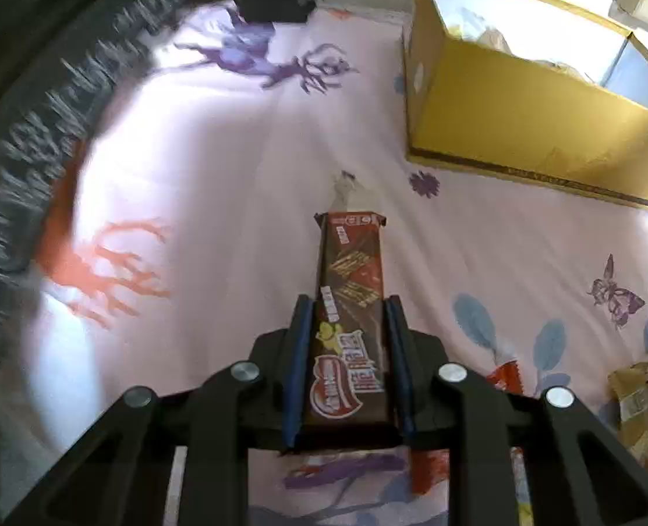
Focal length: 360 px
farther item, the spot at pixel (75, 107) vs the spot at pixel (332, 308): the spot at pixel (75, 107)
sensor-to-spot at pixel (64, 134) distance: 20cm
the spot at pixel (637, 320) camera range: 22cm
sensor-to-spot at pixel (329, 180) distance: 27cm
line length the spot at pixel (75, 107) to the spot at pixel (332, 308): 25cm
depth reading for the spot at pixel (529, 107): 21cm
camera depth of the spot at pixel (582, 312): 23cm
